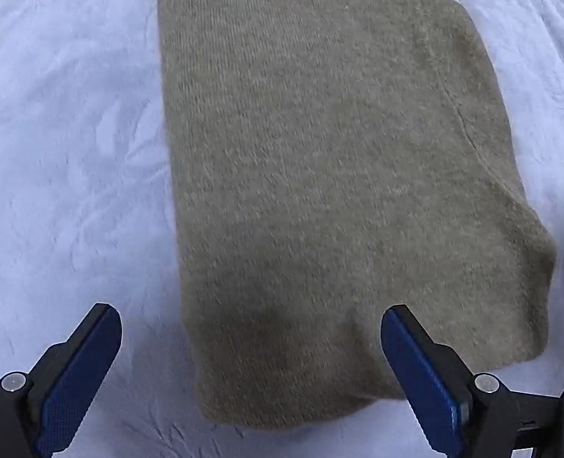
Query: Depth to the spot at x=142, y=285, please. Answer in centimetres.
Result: I'd say 19.6 centimetres.
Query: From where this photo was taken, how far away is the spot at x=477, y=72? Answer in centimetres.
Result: Approximately 23.5 centimetres.
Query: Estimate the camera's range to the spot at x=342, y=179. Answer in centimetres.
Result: Depth: 21.3 centimetres.
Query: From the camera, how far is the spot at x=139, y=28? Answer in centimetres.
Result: The camera is 19.9 centimetres from the spot at x=139, y=28.
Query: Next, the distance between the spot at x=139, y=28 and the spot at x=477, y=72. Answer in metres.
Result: About 0.253 metres, straight-line.
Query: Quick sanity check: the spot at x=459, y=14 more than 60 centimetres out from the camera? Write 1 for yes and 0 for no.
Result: 0
